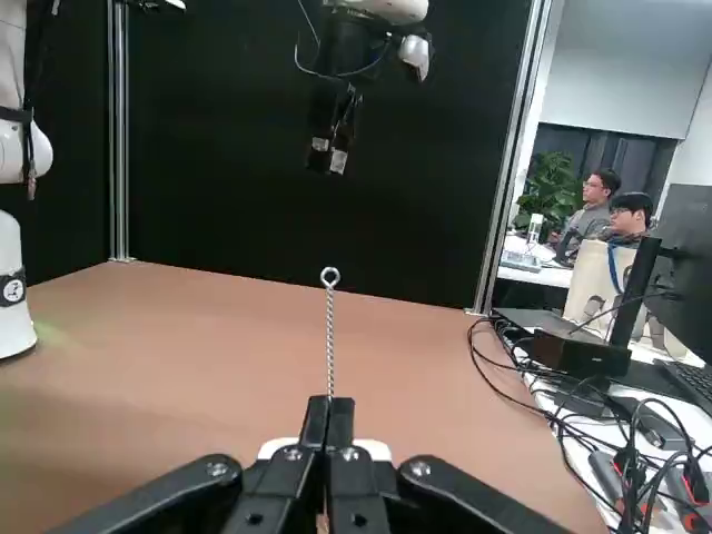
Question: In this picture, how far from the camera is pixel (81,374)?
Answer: ~72.6 cm

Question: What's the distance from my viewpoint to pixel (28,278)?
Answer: ~107.3 cm

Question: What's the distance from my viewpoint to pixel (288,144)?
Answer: ~127.5 cm

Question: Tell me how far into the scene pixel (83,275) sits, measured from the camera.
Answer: ~121.3 cm

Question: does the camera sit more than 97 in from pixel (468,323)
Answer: no

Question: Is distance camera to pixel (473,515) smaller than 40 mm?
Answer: no

